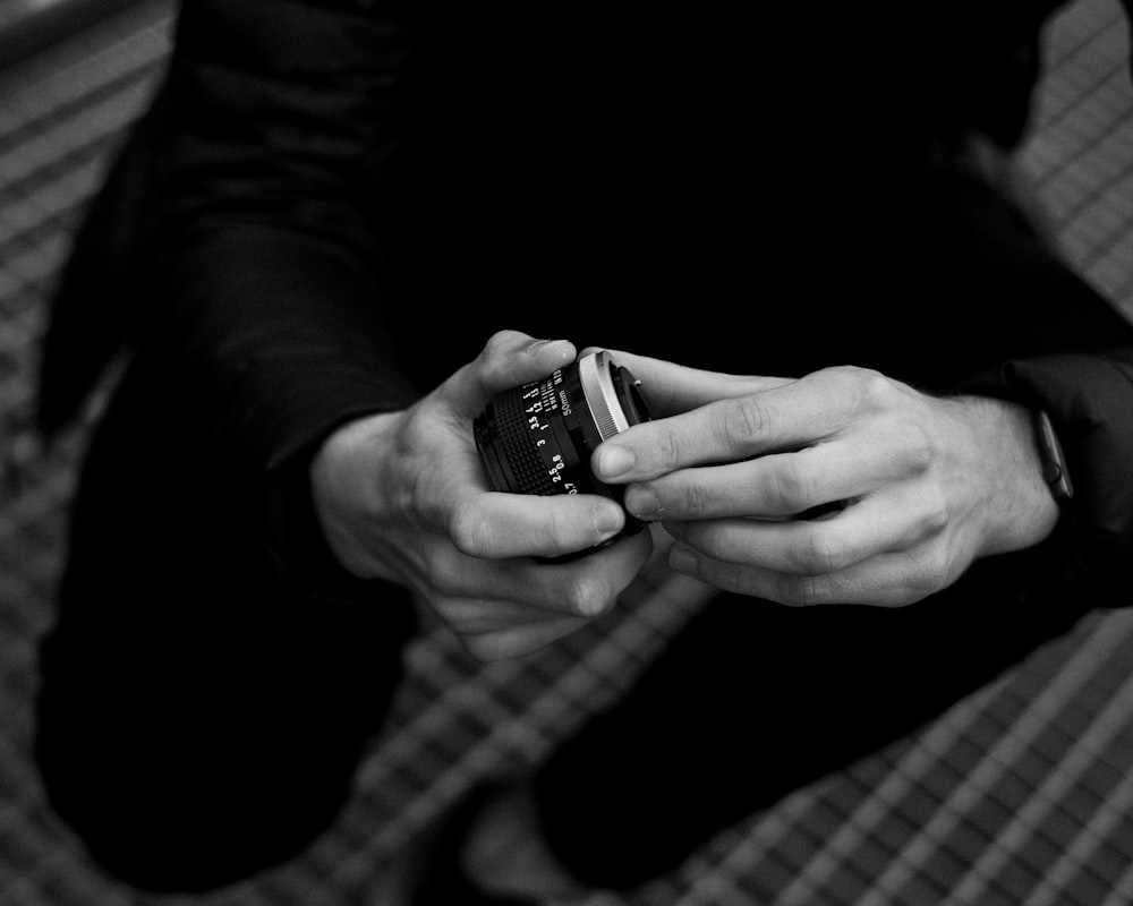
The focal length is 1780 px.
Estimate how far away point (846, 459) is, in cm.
61.5
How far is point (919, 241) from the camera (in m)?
0.875
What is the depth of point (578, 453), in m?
0.614
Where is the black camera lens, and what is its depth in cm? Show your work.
Location: (559, 429)
Endpoints: (486, 472), (640, 382)
Size in pixels = √((640 − 486)² + (472 − 382)²) = 178 px
Real size ≈ 6.2 cm
Distance from the camera = focal length × real size ÷ size in pixels = 1780 × 6.2 ÷ 178 = 62.0 cm
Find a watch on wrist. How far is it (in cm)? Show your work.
Location: (1053, 460)
Endpoints: (1039, 410), (1065, 505)
Size in pixels = √((1065 − 1039)² + (505 − 410)²) = 98 px
Real size ≈ 3.9 cm
Distance from the camera = focal length × real size ÷ size in pixels = 1780 × 3.9 ÷ 98 = 70.8 cm
